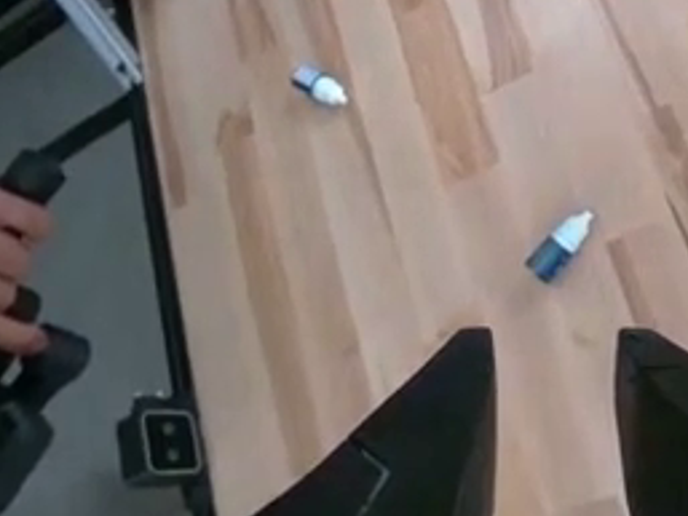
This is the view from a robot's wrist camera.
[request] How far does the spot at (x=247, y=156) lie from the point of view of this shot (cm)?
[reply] 67.9
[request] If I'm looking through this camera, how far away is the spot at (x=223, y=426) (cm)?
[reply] 63.7
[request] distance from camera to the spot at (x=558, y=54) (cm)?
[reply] 54.4
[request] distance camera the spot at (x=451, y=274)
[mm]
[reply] 557
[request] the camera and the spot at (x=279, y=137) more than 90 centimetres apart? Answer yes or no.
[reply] no
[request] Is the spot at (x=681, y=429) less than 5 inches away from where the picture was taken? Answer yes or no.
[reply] yes
